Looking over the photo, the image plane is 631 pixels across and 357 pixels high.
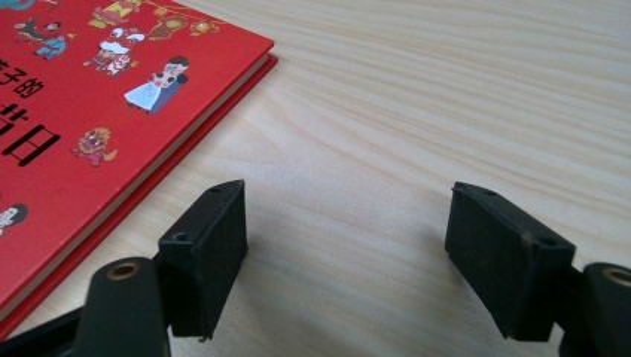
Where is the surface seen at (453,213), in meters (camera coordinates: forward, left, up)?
(0.085, -0.037, -0.009)

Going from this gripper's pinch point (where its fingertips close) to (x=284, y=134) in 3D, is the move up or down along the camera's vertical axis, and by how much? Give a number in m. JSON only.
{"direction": "up", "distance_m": 0.024}

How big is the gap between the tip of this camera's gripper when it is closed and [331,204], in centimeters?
0.4

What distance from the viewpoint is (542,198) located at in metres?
0.114

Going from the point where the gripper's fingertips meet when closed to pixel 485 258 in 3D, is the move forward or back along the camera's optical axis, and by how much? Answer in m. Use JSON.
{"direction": "back", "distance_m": 0.039}

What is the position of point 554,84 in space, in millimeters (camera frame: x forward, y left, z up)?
(143, -107, 42)

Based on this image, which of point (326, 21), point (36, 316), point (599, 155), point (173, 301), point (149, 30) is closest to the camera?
point (173, 301)

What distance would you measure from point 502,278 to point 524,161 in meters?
0.073

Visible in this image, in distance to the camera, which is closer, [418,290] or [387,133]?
[418,290]

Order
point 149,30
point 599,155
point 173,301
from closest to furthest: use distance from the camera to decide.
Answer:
point 173,301 < point 599,155 < point 149,30

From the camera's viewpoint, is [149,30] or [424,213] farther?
[149,30]

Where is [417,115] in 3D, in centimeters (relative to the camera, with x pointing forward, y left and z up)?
(13.4, -4.2, 2.6)

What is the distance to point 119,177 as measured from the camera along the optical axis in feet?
0.346

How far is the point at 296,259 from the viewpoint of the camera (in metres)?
0.103

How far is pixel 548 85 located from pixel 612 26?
2.47 inches

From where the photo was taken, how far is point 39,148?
11.1 cm

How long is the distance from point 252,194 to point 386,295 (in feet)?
0.183

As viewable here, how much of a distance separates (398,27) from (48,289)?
0.585ft

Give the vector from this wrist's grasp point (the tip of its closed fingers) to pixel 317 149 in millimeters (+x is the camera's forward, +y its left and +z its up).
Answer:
(13, 8, 18)

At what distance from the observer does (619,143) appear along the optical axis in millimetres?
126

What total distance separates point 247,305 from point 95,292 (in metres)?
0.050

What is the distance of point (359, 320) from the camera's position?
0.308ft

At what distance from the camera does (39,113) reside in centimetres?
11.9

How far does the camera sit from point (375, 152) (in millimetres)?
124

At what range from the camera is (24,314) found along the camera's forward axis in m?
0.094

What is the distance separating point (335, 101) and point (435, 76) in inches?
1.90

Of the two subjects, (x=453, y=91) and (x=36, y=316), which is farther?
(x=453, y=91)
